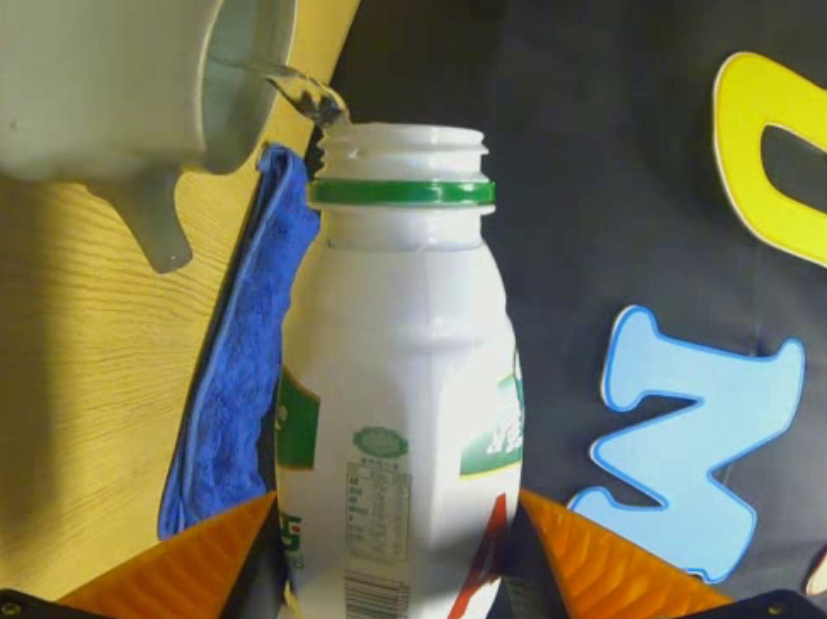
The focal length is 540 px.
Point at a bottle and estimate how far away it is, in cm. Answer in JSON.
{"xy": [399, 397], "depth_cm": 9.0}
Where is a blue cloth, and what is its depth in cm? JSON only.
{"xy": [256, 274], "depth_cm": 32.2}
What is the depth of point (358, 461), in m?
0.093
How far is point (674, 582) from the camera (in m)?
0.081
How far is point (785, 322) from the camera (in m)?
0.505
